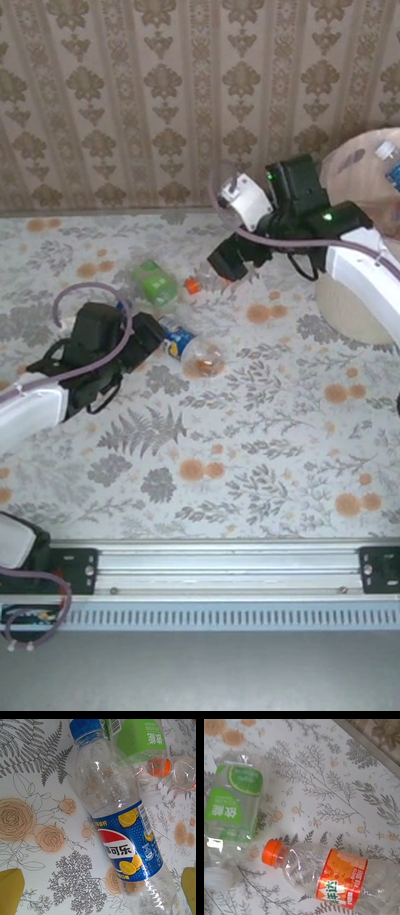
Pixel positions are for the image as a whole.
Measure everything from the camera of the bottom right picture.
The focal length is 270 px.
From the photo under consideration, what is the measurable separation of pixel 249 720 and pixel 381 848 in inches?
10.62

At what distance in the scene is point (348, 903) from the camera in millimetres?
275

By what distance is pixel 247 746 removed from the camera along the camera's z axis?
398mm

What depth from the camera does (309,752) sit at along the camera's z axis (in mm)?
405

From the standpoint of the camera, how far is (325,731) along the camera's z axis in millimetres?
426

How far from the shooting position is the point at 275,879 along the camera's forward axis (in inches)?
12.49

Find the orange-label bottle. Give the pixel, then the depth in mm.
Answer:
(343, 877), 271 mm

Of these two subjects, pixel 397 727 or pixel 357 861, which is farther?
pixel 397 727

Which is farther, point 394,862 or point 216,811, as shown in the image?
point 394,862

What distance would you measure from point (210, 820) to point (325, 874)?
0.131m

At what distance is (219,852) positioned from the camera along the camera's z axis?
0.935ft

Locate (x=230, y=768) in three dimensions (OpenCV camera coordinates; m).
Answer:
(-0.082, -0.055, 0.311)

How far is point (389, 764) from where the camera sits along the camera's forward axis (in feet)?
1.361

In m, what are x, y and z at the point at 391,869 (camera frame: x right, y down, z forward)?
(0.095, 0.056, 0.290)

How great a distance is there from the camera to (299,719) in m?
0.430

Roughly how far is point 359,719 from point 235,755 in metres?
0.207

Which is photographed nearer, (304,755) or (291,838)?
(291,838)

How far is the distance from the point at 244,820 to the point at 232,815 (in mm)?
13
